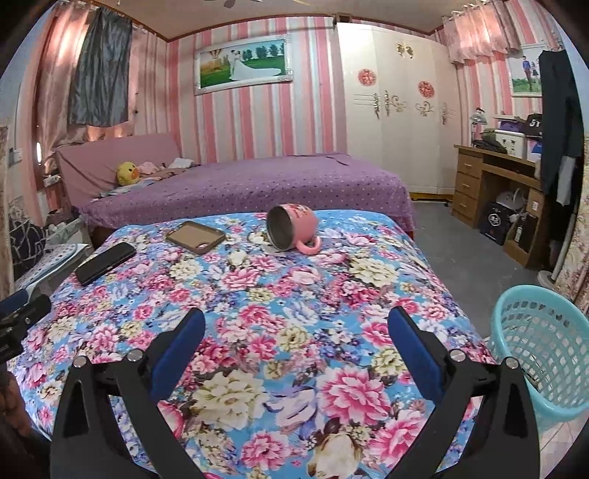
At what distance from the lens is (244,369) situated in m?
0.183

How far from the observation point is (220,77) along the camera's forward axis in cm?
232.0

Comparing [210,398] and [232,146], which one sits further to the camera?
[232,146]

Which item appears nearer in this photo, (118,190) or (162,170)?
(118,190)

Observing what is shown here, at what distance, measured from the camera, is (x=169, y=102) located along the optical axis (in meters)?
2.413

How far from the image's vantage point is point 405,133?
2116 mm

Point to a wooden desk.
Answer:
(493, 184)

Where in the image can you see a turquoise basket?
(544,353)

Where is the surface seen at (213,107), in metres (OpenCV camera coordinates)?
(-1.088, -1.805, 2.509)

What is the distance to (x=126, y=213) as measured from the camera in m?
1.060

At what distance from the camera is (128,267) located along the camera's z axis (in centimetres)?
34.8

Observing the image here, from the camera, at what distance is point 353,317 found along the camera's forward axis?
23.8cm

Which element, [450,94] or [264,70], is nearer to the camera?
[450,94]

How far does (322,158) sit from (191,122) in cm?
198.6

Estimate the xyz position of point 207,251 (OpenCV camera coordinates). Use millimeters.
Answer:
(-162, 18, 401)

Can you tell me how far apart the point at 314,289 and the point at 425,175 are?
2.664m

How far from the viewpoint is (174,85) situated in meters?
2.304

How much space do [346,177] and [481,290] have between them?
0.971m

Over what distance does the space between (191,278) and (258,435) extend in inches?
10.19

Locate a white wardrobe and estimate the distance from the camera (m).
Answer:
[394, 110], 2.014 m
